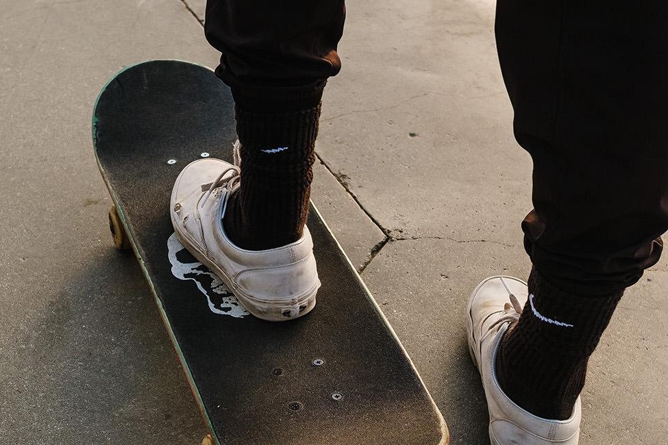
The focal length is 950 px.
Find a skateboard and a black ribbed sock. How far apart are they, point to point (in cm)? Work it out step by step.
Skateboard: at (237, 357), depth ≈ 103.6 cm
Black ribbed sock: at (551, 348), depth ≈ 95.3 cm
Gap in the image plane ≈ 31.8 cm
Depth gap = 103.6 − 95.3 = 8.3 cm
Distance = √(gap in the image plane² + depth gap²) = √(31.8² + 8.3²) = 32.9 cm
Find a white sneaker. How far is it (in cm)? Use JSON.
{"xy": [505, 418], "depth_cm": 101.5}
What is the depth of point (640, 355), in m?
1.190
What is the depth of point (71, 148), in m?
1.440
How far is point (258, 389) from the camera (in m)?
1.004
